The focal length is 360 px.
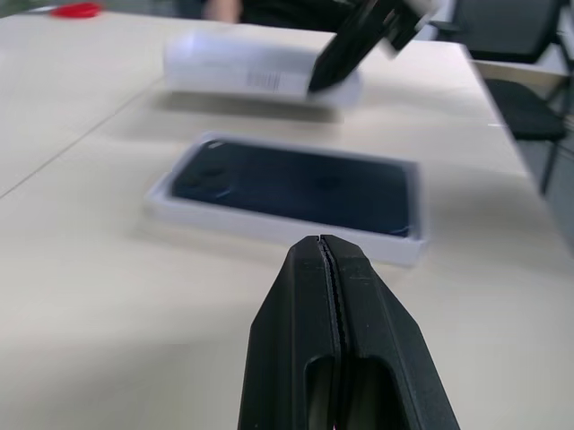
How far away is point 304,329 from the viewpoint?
6.0cm

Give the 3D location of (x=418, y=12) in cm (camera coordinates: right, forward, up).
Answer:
(9.4, 24.7, 14.6)

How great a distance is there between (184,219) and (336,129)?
0.526 feet

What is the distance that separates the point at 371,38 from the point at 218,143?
5.60 inches

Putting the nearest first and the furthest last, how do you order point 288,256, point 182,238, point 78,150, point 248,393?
point 248,393 < point 288,256 < point 182,238 < point 78,150

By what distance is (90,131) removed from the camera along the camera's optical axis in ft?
0.991

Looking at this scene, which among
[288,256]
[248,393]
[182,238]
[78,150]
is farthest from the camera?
[78,150]

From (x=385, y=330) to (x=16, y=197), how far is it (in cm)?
26.6

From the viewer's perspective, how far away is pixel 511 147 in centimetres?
31.3

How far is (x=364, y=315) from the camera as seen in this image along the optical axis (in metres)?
0.063

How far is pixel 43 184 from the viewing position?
245mm

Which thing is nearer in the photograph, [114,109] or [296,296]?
[296,296]

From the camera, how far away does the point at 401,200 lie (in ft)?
0.745

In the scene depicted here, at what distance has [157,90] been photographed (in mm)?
365

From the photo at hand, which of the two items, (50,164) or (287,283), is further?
(50,164)

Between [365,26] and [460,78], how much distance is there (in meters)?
0.241

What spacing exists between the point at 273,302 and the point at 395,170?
0.207 meters

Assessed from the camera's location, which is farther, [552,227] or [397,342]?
[552,227]

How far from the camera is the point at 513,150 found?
1.013 feet

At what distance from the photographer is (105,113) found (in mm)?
327

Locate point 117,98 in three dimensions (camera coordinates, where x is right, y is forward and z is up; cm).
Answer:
(-16.9, 35.0, 11.8)

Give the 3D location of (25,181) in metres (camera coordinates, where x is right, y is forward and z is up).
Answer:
(-0.186, 0.248, 0.025)

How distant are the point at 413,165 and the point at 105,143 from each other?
0.245m
